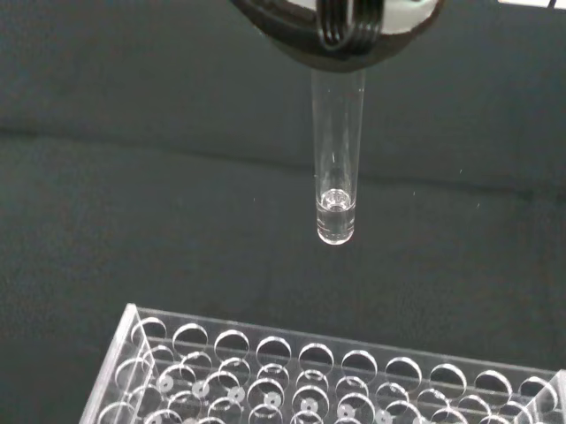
(1) I need the actual distance from the spot at pixel (35, 223) to the spot at pixel (95, 34), not the on-screen one. Use meters. Answer in JSON.
Solution: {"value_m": 0.285}
(2) camera to the spot at pixel (240, 259) longer than camera to the spot at pixel (207, 367)? Answer in JSON.
Solution: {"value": true}
(3) What's the 3D distance the spot at pixel (462, 195) to the spot at pixel (207, 367), in meters? Answer in JSON.
Solution: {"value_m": 0.271}
(4) I want the one farther from the camera, the spot at pixel (290, 86) or the spot at pixel (23, 207). Answer in JSON.
Solution: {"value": "spot at pixel (290, 86)"}
(5) If I drew a straight line from the spot at pixel (240, 259) to the spot at pixel (23, 207), how long would it be, in meters? Answer in JSON.
Solution: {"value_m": 0.193}
(6) If I'm looking through this camera, how far away is the spot at pixel (462, 195), in meters? Answer in JSON.
Solution: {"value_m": 0.482}
(7) Give the depth of the spot at pixel (95, 34) relative to the camera. Use meters. Answer in JSON.
Solution: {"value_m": 0.633}
